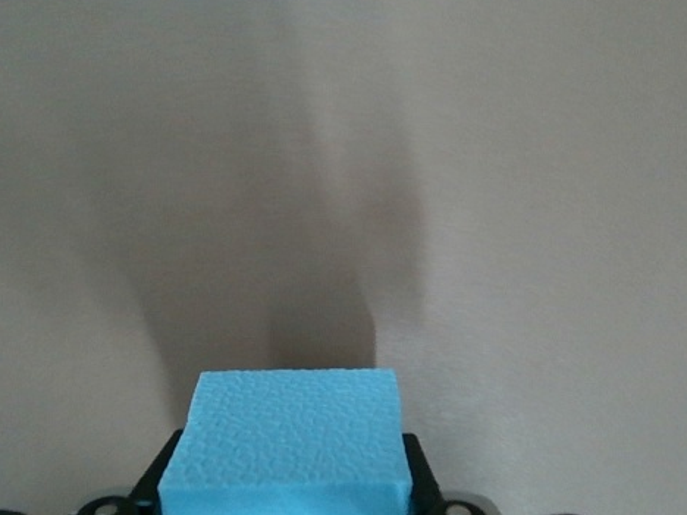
### whats closer to the camera the spot at x=360, y=234 or the light blue block located at x=292, y=474
Looks like the light blue block located at x=292, y=474.

### From where this photo was taken, how far away is the spot at x=110, y=382? A rough figure will do.
19 cm.

### So how far is the light blue block located at x=292, y=474 from the spot at x=110, y=382? A rough figure will do.
Estimated: 9 cm.

### How far apart are the spot at x=655, y=386 and the spot at x=486, y=74 in real space, point to point? A rough figure will do.
Looks like 12 cm.

### How far into the scene is the spot at x=469, y=241, counting from the camera? A rough figure will do.
Roughly 19 cm from the viewpoint.

### Guess how far the spot at x=655, y=386 is from the lens. A rough figure will do.
20 cm, roughly.

### farther from camera: the spot at x=486, y=74 than the spot at x=125, y=498? Reply YES or NO.
YES

### How far away from the viewer does the spot at x=518, y=113 sit? A rough figure will do.
Its depth is about 18 cm.

